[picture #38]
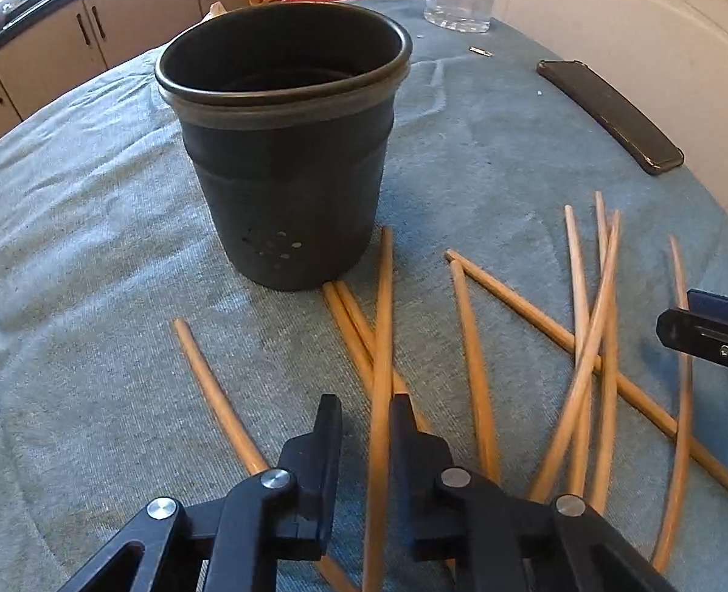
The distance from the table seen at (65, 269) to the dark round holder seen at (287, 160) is 16 centimetres.
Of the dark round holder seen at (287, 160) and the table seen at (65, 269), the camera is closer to the dark round holder.
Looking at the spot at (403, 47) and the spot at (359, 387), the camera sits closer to the spot at (403, 47).
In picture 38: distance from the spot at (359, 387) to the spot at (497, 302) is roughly 7 centimetres
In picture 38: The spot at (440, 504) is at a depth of 7 centimetres.
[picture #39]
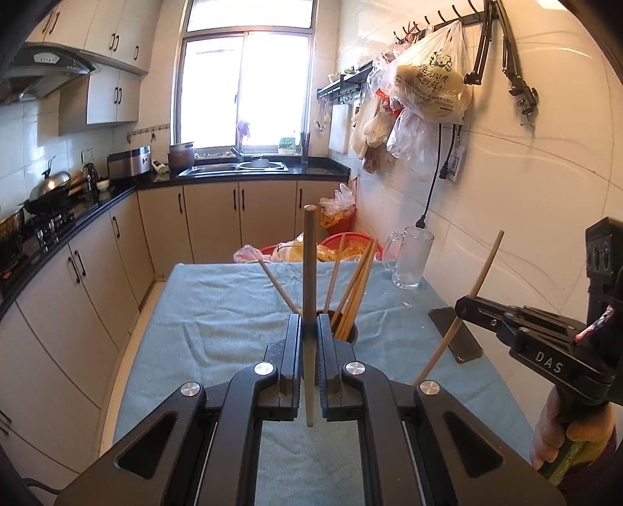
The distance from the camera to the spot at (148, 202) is 129 centimetres.
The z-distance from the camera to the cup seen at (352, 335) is 33 centimetres.
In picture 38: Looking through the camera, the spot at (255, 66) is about 12 centimetres away.
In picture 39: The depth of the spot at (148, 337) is 37 centimetres.
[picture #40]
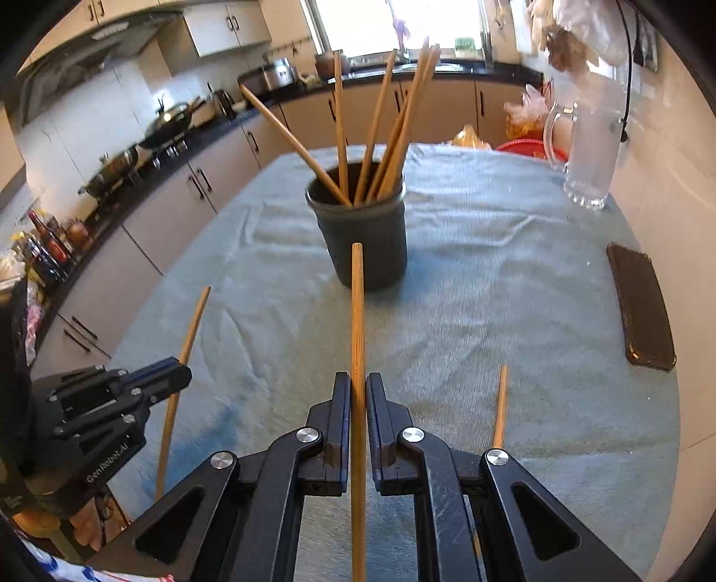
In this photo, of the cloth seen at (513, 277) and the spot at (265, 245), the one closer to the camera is the cloth seen at (513, 277).
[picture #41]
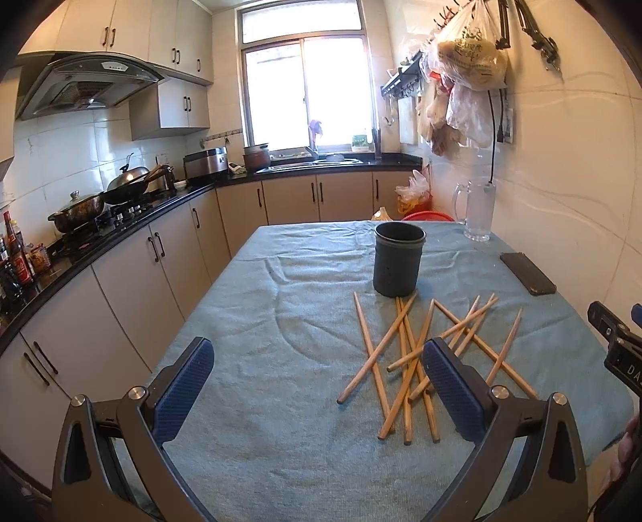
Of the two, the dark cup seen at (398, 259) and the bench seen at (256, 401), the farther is the dark cup.
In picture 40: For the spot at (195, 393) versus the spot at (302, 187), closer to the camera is the spot at (195, 393).
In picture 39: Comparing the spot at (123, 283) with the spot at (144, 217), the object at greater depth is the spot at (144, 217).
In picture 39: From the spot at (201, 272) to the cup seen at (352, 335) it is 43 centimetres.
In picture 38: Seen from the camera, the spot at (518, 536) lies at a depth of 6 centimetres.
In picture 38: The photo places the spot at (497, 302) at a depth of 17 centimetres.
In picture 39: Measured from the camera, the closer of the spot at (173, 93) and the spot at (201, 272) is the spot at (201, 272).
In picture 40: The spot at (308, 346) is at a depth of 24 centimetres.
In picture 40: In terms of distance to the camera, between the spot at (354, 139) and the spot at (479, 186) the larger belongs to the spot at (354, 139).
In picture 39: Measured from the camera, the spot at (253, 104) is 164 centimetres away.
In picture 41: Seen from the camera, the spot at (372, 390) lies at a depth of 24 centimetres.
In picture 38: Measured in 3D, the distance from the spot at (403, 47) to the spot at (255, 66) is 6 centimetres.
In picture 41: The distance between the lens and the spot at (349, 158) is 186 centimetres.
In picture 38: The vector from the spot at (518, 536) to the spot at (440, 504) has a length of 2 centimetres.
